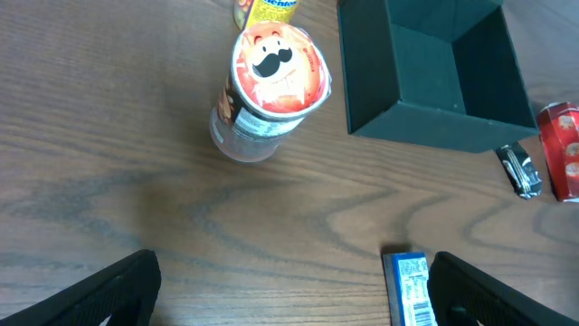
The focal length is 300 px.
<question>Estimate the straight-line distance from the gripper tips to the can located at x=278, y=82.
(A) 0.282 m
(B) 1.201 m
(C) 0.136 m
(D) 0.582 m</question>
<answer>C</answer>
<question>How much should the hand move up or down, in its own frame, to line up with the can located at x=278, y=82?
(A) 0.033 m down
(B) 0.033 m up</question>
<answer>B</answer>
